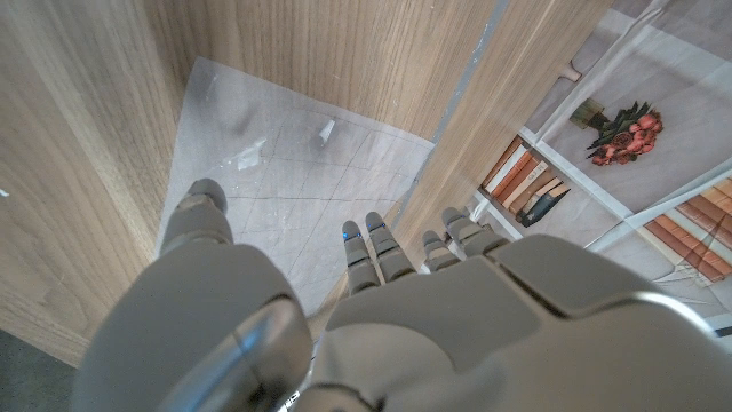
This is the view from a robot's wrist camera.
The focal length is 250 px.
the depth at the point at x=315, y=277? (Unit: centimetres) approximately 47.6 centimetres
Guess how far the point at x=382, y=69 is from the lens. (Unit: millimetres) approximately 240 millimetres
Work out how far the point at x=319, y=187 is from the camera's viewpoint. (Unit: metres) approximately 0.306 metres
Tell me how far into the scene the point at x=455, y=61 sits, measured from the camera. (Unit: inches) approximately 11.2 inches
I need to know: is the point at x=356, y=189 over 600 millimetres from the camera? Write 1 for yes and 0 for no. 0
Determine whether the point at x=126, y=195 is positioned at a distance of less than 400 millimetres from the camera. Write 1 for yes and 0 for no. 1
